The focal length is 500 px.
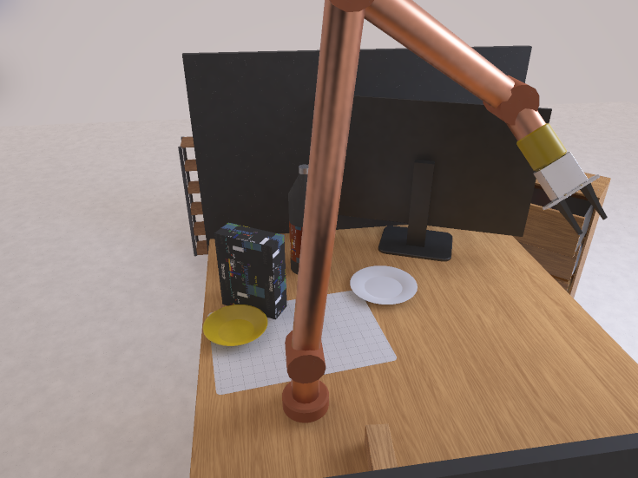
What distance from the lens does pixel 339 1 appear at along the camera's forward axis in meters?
0.61

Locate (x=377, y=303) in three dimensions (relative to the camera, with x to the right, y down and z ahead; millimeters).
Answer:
(148, 164, 1275)

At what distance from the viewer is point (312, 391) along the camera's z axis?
0.96 m

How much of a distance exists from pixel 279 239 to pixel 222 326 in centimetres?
26.0

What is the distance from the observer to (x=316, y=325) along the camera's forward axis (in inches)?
34.53

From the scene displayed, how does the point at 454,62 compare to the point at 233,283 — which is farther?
the point at 233,283

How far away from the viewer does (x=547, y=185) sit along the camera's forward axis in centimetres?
86.5

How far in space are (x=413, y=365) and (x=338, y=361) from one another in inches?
6.58

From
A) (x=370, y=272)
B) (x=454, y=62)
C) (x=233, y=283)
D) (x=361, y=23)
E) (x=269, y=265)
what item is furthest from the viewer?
(x=370, y=272)

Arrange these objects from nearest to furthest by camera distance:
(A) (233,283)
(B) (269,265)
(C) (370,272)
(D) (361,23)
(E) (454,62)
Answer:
(D) (361,23), (E) (454,62), (B) (269,265), (A) (233,283), (C) (370,272)

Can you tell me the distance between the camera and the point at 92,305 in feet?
8.24

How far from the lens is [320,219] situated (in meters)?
0.77

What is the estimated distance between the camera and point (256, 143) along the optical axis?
4.778ft

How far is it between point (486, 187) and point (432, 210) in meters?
0.17

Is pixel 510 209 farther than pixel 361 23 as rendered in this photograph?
Yes

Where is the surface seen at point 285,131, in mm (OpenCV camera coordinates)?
(-99, -313, 1451)

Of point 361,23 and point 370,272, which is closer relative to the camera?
point 361,23

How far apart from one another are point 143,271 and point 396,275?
6.004 ft

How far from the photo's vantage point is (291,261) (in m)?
1.42

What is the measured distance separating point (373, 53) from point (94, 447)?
163.6 centimetres

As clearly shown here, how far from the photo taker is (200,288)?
263.9cm

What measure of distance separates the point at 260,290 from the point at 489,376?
0.55m

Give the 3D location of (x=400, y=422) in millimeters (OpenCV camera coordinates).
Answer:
(158, 357, 970)
